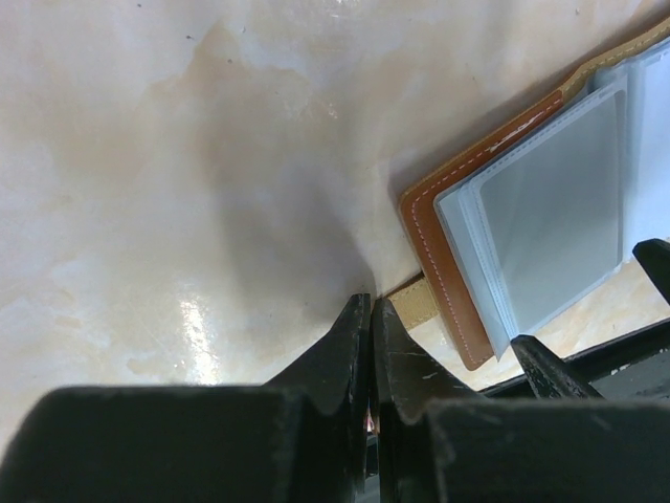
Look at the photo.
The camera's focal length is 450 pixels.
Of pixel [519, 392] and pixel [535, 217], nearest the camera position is pixel [535, 217].
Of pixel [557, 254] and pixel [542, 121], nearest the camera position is pixel [542, 121].
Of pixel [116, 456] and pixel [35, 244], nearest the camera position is pixel [116, 456].
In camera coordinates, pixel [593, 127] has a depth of 13.4 centimetres.
